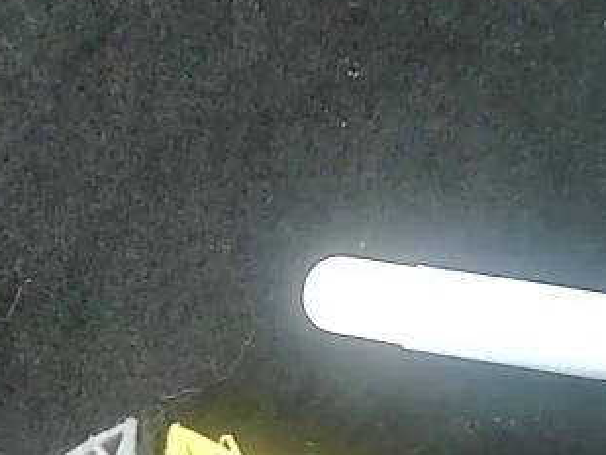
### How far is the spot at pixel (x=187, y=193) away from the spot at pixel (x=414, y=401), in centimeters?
5.0 centimetres

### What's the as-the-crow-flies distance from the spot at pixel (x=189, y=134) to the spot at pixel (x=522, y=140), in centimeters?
5.3 centimetres

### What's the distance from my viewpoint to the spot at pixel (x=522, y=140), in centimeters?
14.5 centimetres

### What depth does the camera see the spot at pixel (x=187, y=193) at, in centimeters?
14.7 centimetres

